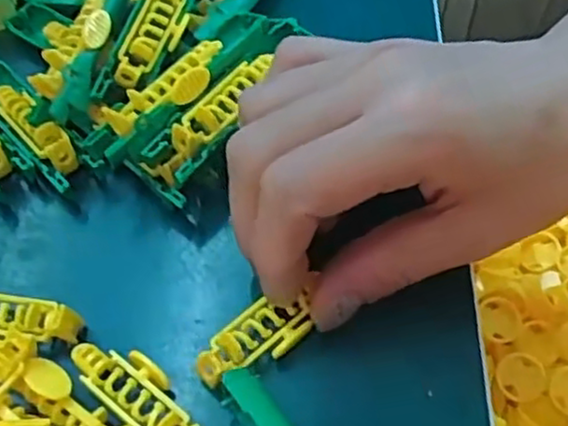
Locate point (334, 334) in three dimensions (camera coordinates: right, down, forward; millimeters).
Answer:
(16, 38, 219)

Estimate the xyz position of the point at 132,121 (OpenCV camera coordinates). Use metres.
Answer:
(-0.051, -0.031, 0.236)

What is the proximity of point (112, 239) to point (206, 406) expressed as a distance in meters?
0.074

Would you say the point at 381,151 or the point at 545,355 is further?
the point at 545,355

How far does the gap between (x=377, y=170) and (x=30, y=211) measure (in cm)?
13.5

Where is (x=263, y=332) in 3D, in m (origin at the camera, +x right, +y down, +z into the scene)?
(-0.006, 0.036, 0.216)

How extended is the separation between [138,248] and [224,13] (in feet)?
0.326

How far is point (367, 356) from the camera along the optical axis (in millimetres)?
218

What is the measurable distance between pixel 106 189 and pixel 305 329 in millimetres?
96

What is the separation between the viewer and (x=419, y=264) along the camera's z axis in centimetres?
21.1

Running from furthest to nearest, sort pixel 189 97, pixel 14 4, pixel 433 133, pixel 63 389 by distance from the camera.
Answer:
pixel 14 4 → pixel 189 97 → pixel 63 389 → pixel 433 133

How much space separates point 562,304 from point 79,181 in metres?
0.205

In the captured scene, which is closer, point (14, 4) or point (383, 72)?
point (383, 72)

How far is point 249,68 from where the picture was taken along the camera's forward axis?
24.8 cm

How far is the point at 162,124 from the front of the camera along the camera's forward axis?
23.7 cm

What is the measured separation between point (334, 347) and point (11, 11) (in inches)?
7.68

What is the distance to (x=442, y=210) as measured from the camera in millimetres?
206

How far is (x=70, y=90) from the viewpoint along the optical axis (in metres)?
0.243

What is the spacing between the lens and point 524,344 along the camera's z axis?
30.7cm

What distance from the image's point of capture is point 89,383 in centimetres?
20.9

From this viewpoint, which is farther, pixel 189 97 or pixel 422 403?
pixel 189 97

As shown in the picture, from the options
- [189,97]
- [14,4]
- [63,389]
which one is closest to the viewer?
[63,389]

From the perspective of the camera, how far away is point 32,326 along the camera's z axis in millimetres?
218
